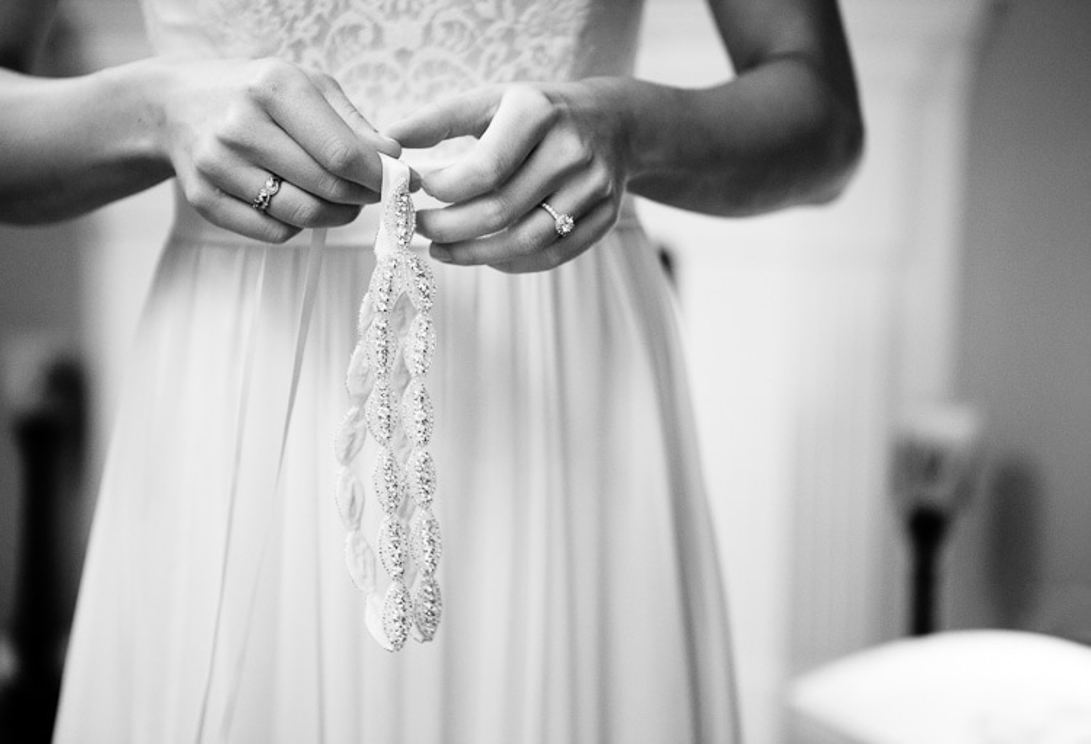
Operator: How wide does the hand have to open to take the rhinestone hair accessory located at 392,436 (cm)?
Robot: 4.6
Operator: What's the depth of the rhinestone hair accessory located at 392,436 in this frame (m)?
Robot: 0.831
